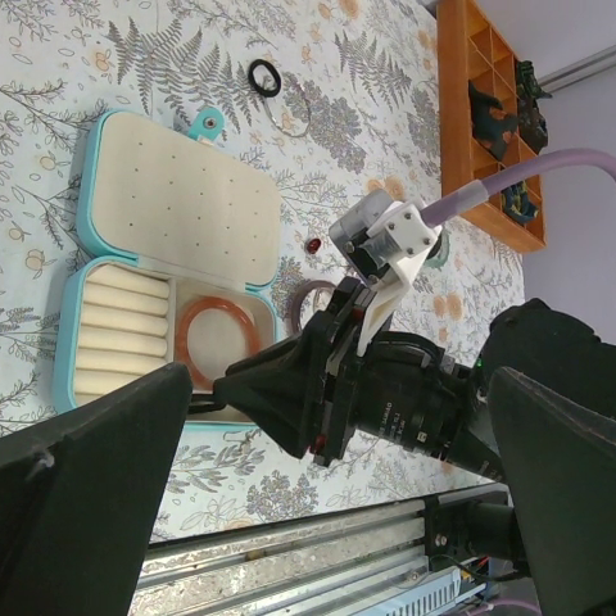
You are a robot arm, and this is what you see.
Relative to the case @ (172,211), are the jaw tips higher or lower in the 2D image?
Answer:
lower
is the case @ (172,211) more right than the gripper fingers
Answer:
no
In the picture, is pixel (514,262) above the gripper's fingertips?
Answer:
yes
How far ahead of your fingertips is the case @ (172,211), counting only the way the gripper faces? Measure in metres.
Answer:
0.210 m
